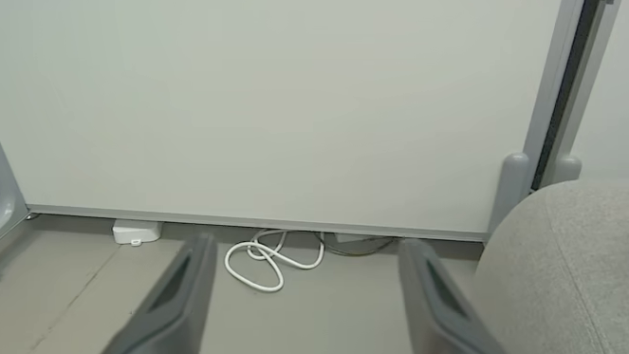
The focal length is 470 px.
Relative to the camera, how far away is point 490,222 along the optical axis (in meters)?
0.821

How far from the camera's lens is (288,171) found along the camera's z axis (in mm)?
822

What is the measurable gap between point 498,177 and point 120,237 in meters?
0.738

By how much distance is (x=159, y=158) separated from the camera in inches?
33.13

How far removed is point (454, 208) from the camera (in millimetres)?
818

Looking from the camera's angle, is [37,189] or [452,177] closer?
[452,177]

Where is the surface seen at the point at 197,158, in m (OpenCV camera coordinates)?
(-0.209, -0.032, 0.834)

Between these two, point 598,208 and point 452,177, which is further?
point 452,177

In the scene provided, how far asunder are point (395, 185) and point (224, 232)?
38.1cm

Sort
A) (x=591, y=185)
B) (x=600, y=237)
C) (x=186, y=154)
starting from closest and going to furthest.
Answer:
(x=600, y=237)
(x=591, y=185)
(x=186, y=154)

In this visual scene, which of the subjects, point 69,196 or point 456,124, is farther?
point 69,196

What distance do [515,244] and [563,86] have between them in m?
0.373

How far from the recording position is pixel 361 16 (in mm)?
682

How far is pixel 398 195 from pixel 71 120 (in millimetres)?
595

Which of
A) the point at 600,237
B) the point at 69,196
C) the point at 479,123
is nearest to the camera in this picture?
the point at 600,237

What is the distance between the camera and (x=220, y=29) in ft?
2.351

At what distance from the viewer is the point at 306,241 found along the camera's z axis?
942mm

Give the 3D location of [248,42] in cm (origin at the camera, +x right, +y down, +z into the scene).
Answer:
(-10.1, -20.2, 72.0)

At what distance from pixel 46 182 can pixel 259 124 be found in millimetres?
464

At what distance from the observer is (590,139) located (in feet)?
2.381

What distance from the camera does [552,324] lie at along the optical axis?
0.335 meters

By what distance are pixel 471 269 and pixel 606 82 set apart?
381mm

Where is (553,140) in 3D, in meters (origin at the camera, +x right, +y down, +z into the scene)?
(0.382, -0.058, 0.749)
